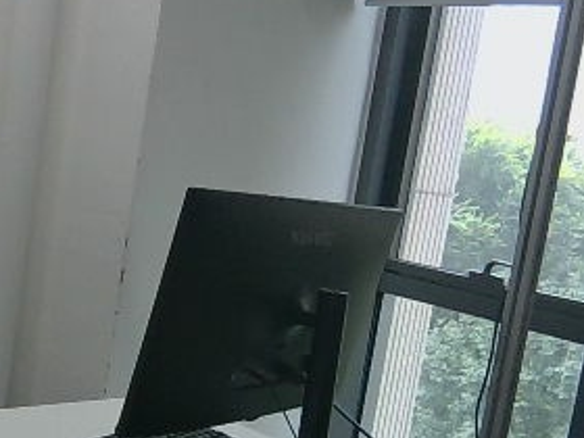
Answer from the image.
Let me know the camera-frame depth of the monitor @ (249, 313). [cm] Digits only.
126
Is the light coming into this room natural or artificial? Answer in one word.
Natural
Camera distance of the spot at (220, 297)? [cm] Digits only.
120
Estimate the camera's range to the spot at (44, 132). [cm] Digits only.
268
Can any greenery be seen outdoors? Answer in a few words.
Yes, leafy green trees
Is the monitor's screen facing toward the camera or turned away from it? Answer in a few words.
Turned away from it
